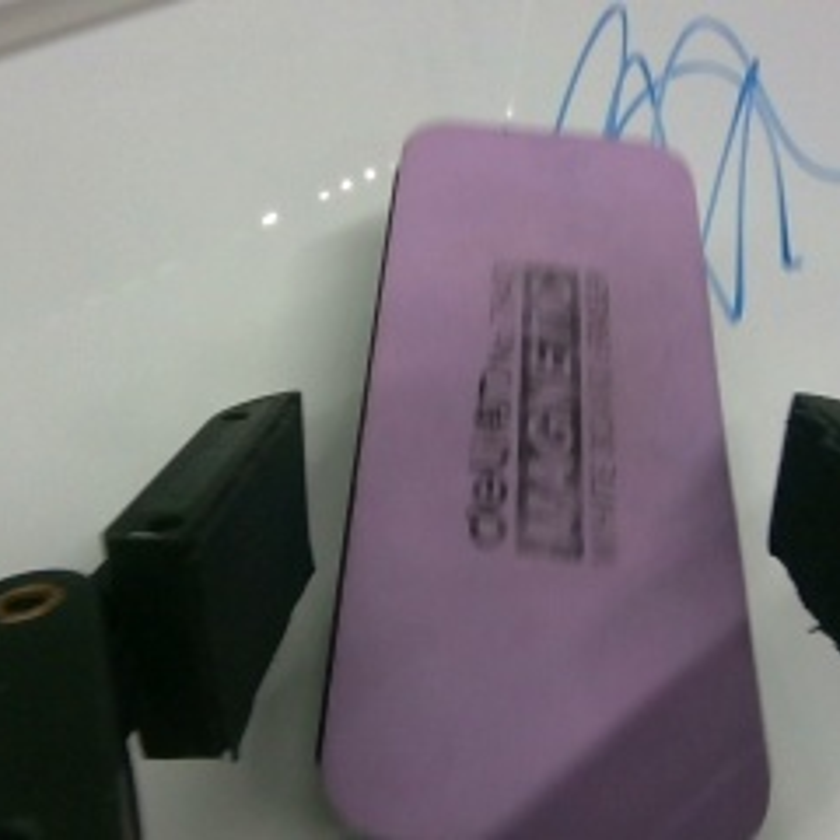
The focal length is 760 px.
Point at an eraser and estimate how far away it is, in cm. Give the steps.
Pixel: (544, 561)
Edge pixels: (355, 481), (729, 481)
Apparent span = 729 - 355 = 374 px
Actual span ~ 4.3 cm
Distance = focal length * actual span / apparent span = 760 * 4.3 / 374 = 8.7 cm
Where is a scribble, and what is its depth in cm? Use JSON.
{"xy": [747, 92], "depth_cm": 18.8}
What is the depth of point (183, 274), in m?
0.148
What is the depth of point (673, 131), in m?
0.179
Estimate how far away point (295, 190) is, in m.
0.161
